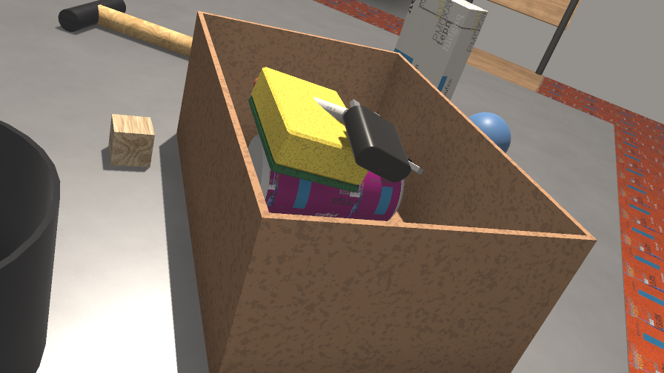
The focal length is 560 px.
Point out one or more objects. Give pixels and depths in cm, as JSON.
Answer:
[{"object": "sponge", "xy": [303, 132], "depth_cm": 37.7}, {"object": "plug", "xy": [376, 143], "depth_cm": 36.5}, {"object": "block", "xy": [130, 140], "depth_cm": 45.2}]

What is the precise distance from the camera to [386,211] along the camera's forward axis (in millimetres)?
460

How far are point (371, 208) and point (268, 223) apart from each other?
0.217 meters

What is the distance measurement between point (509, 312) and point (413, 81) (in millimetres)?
254

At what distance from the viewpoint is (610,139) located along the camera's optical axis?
3.154 feet

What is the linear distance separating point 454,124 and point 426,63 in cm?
24.7

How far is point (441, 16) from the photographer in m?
0.653

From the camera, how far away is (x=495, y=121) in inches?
25.86

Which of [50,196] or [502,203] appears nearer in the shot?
[50,196]

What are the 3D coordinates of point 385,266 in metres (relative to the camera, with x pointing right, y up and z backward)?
(0.027, -0.040, -0.281)

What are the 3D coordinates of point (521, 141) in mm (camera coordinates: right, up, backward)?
(277, 65, -813)

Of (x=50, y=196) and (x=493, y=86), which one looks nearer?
(x=50, y=196)

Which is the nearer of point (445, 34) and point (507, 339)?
point (507, 339)

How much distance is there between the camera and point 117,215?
1.329 ft

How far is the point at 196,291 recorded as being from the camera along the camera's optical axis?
1.189ft

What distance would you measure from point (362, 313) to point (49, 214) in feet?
0.524

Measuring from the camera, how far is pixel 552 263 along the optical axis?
1.050ft

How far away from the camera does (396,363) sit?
331 millimetres
